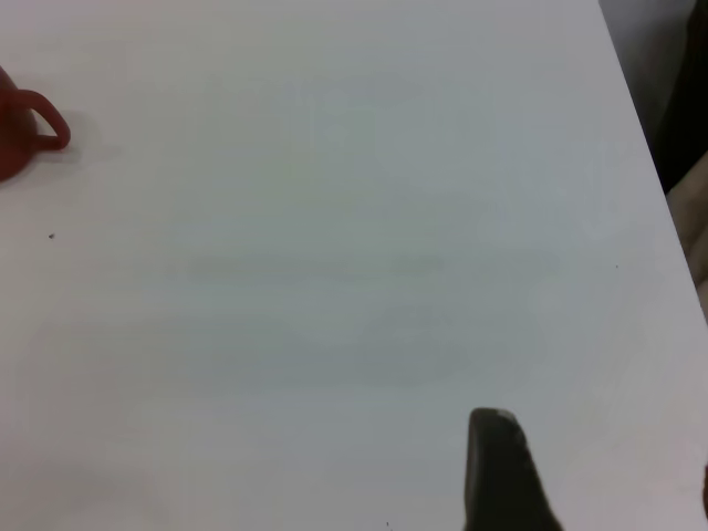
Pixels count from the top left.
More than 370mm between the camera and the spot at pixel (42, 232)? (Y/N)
Y.
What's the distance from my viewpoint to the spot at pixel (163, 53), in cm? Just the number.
62.1
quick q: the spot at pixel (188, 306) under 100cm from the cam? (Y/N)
Y.
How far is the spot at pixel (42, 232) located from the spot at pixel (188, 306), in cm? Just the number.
13.6
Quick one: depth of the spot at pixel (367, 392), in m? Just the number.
0.450
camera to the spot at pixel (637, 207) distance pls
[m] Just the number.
0.523
